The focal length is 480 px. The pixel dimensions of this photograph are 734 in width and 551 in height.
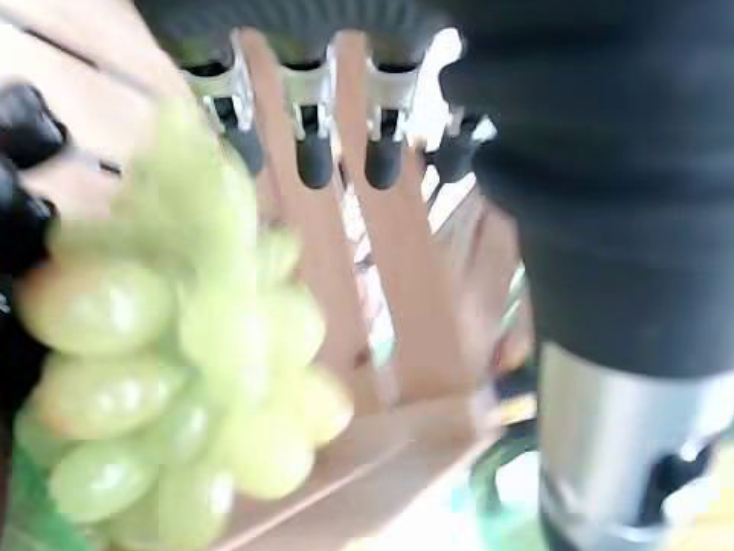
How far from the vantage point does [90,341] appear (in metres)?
0.109

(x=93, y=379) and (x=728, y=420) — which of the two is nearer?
(x=728, y=420)

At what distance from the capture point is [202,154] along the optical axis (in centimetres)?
13.2

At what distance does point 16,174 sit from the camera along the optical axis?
140 millimetres

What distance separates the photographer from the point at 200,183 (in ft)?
0.423

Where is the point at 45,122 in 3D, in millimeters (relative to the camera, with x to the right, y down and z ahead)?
(-110, -52, 169)

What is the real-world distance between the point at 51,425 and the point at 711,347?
0.134 meters

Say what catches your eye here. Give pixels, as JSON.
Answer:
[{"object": "green grapes", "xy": [186, 383]}]

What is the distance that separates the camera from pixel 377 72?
0.153 m

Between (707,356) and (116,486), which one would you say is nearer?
(707,356)

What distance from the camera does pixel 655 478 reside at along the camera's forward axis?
0.087 metres

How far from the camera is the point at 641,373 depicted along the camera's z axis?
7.7cm

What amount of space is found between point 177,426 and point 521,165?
0.334ft

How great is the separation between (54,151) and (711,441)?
20.8cm

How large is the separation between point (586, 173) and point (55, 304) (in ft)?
0.358

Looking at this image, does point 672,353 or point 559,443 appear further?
point 559,443

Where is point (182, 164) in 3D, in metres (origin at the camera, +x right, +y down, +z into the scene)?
(-0.050, -0.030, 0.132)

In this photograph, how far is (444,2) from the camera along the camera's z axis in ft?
0.220
